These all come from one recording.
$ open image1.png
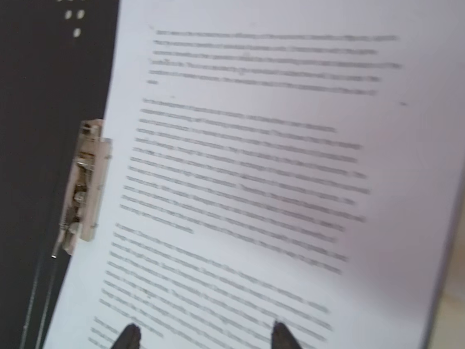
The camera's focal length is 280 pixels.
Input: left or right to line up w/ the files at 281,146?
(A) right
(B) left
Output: A
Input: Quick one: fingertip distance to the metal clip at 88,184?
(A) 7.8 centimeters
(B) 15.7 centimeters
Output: B
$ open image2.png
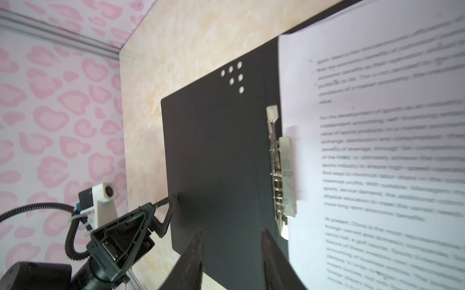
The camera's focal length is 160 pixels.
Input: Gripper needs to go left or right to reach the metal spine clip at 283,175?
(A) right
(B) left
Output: A
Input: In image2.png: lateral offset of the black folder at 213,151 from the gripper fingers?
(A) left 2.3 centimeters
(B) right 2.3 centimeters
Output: A
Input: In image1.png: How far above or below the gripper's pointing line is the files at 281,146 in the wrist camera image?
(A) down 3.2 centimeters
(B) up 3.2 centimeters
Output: B
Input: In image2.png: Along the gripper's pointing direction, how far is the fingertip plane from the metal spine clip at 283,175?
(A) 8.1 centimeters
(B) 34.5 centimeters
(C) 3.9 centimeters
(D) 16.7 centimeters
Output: A
